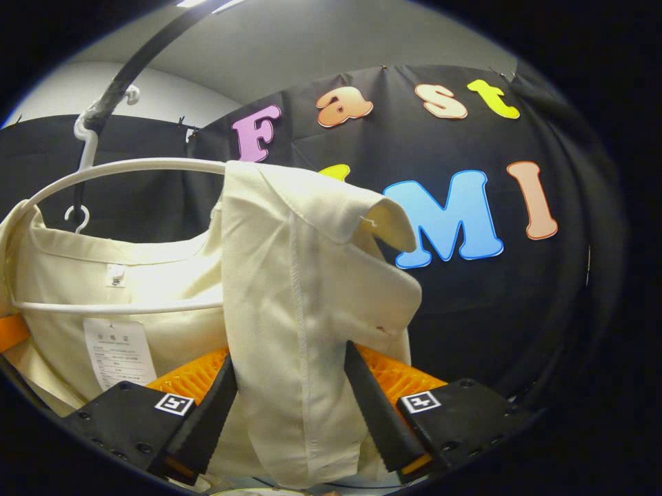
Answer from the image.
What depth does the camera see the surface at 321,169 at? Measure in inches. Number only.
29.6

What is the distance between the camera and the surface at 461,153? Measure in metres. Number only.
0.577

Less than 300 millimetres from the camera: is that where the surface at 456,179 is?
no

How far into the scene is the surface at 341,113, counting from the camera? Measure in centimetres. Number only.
71.3

